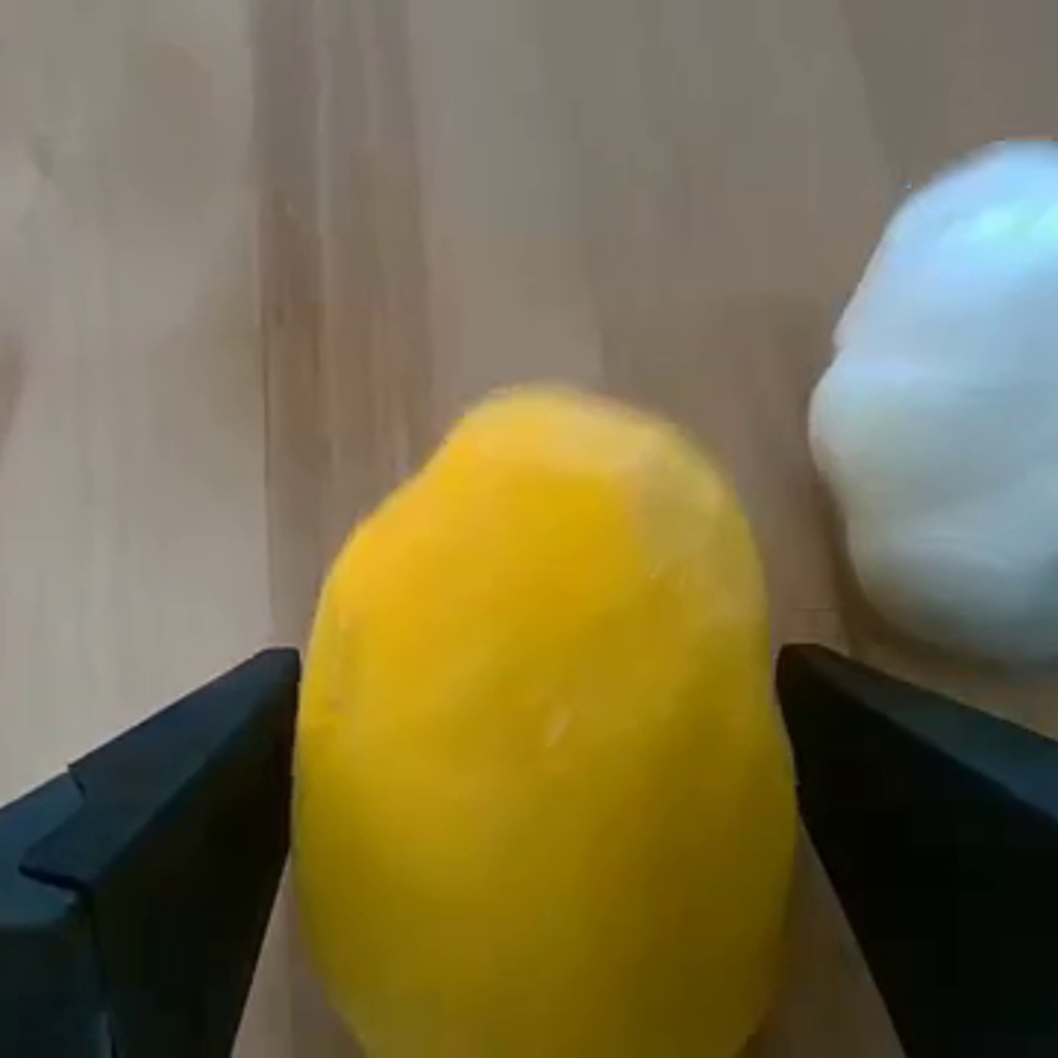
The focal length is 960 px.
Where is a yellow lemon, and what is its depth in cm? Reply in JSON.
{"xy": [548, 774], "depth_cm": 7.7}
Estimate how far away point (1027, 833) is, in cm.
6.6
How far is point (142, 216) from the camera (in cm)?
14.0
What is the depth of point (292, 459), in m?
0.127
